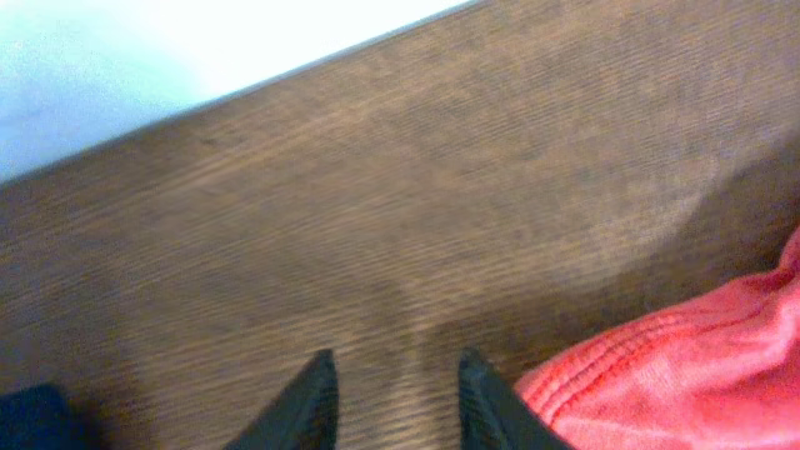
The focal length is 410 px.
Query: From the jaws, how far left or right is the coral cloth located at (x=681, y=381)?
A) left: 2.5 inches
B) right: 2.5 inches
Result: B) right: 2.5 inches
